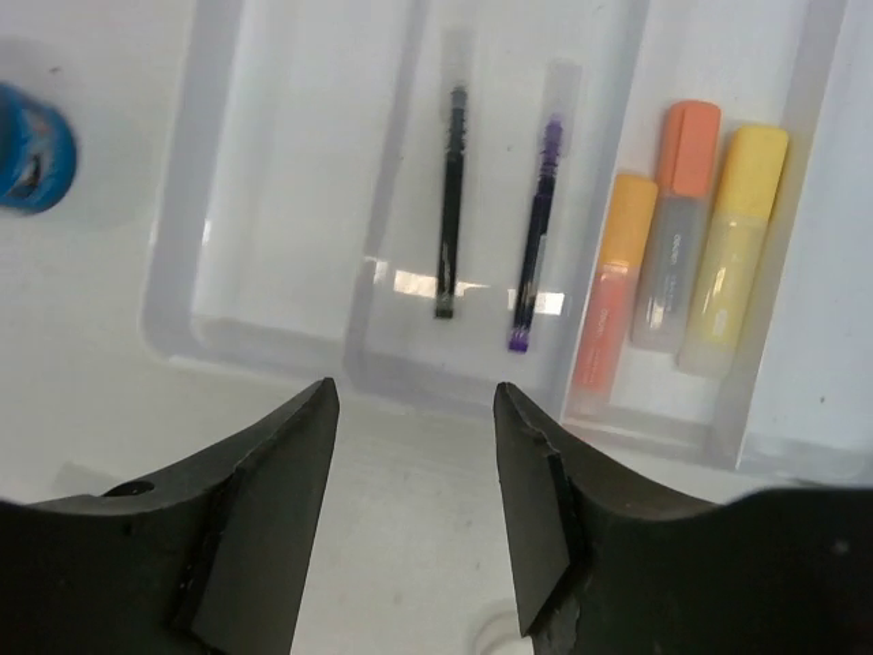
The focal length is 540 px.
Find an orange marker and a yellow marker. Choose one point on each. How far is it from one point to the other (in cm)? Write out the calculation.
Orange marker: at (634, 194), depth ≈ 24.3 cm
Yellow marker: at (759, 146), depth ≈ 23.9 cm
Gap in the image plane ≈ 5.9 cm
Depth gap = 24.3 - 23.9 = 0.4 cm
Straight-line distance = sqrt(gap in the image plane^2 + depth gap^2) = sqrt(5.9^2 + 0.4^2) = 5.9 cm
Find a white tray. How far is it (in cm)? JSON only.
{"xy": [298, 231], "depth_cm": 27.6}
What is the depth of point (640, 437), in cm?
26.8
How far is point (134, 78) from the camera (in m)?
0.28
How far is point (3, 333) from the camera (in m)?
0.29
